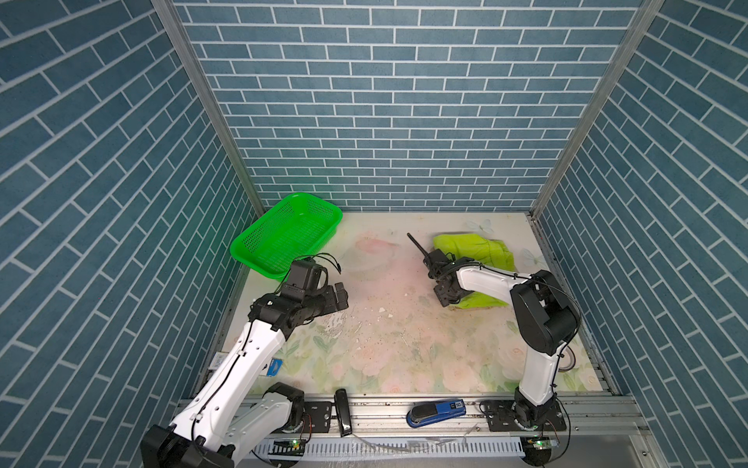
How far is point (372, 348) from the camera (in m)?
0.872
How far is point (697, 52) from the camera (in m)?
0.623
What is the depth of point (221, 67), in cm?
84.4
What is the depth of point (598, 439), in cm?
76.6
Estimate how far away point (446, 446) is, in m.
0.713
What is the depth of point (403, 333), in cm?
90.5
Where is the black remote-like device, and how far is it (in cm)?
(341, 403), 75.0 cm
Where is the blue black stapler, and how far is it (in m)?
(424, 413), 0.712 m
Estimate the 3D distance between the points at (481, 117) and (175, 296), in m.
1.056
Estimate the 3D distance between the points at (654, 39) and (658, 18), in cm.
4.9
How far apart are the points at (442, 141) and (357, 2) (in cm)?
47.5
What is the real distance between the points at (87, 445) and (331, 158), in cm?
94.4
